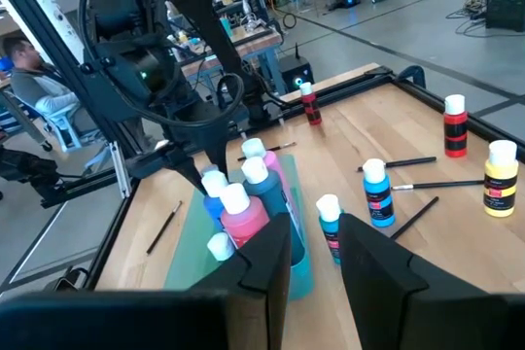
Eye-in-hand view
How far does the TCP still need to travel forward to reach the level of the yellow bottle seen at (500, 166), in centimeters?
24.7cm forward.
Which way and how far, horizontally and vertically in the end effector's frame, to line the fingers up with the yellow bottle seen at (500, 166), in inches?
Shift 9.3in right and 2.6in down.
